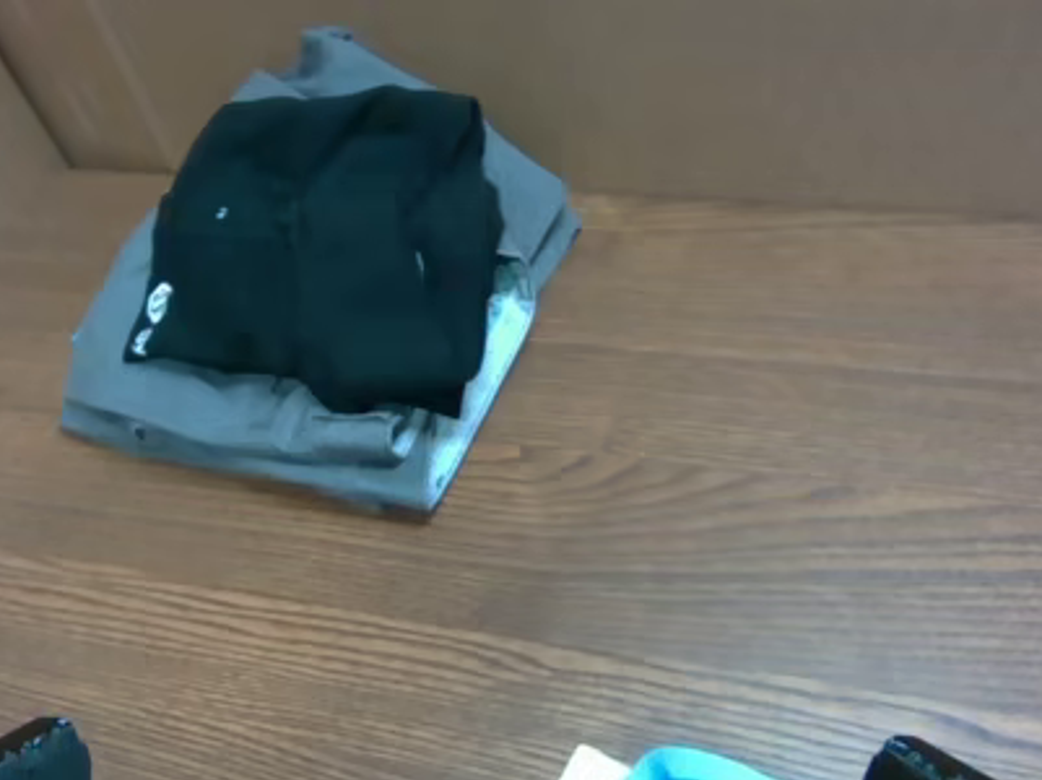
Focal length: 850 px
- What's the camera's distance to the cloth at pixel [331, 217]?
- 47 cm.
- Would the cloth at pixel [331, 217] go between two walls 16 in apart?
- Yep.
